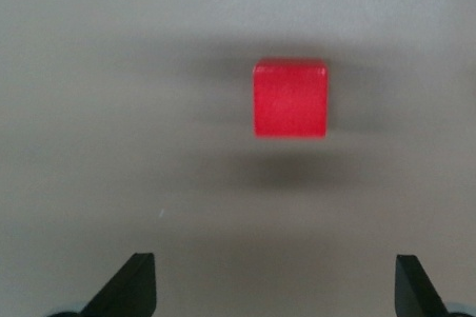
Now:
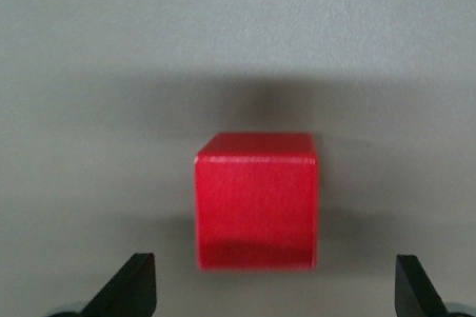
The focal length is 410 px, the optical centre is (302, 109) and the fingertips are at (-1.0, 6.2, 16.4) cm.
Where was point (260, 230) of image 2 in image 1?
[293, 115]
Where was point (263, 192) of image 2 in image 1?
[295, 91]
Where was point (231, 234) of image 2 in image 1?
[275, 118]
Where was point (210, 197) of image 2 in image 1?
[262, 95]
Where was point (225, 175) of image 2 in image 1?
[272, 80]
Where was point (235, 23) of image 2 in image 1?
out of view
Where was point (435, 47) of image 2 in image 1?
[408, 1]
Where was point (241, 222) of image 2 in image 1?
[281, 111]
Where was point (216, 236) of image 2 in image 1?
[266, 119]
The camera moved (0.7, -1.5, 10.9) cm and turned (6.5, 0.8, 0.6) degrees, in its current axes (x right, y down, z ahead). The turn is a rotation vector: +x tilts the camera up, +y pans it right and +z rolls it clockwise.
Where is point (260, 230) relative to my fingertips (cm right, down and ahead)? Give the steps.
In image 1: (293, 115)
Lens distortion: small
With the camera's turn undone = (293, 115) rotated by (-6.5, -0.8, -0.6) degrees = (287, 162)
Disparity in y = 162 - 230 = -68 px
Pixels from centre = 162 - 109 = 53 px
Depth = (focal length * move down - pixels from centre * move ahead) / disparity = (410 * (-1.5) - 53 * 10.9) / (-68) = (-615 - 577.7) / (-68) = -1192.7 / (-68) = 17.5 cm
Right of the camera = (x - centre x) * depth / focal length = (260 - 302) * 17.5 / 410 = -1.8 cm
Down from the camera = (y - centre y) * depth / focal length = (230 - 109) * 17.5 / 410 = 5.2 cm
From the fingertips = (right, down, depth) - fingertips = (-1.8, 5.2, 17.5) - (-1.0, 6.2, 16.4) = (-0.8, -1.0, 1.1) cm
If I closed now, would that point be between the fingertips? maybe
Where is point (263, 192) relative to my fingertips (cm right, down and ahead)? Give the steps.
In image 1: (295, 91)
Lens distortion: small
With the camera's turn undone = (295, 91) rotated by (-6.5, -0.8, -0.6) degrees = (289, 138)
Disparity in y = 138 - 192 = -54 px
Pixels from centre = 138 - 109 = 29 px
Depth = (focal length * move down - pixels from centre * move ahead) / disparity = (410 * (-1.5) - 29 * 10.9) / (-54) = (-615 - 316.1) / (-54) = -931.1 / (-54) = 17.2 cm
Right of the camera = (x - centre x) * depth / focal length = (263 - 302) * 17.2 / 410 = -1.6 cm
Down from the camera = (y - centre y) * depth / focal length = (192 - 109) * 17.2 / 410 = 3.5 cm
From the fingertips = (right, down, depth) - fingertips = (-1.6, 3.5, 17.2) - (-1.0, 6.2, 16.4) = (-0.6, -2.7, 0.8) cm
If I closed now, would that point be between the fingertips? no
